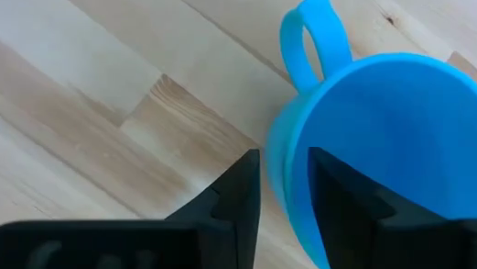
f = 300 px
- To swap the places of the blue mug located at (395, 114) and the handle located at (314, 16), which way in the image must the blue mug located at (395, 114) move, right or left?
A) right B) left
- B) left
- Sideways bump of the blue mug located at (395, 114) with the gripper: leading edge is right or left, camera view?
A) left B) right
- B) right
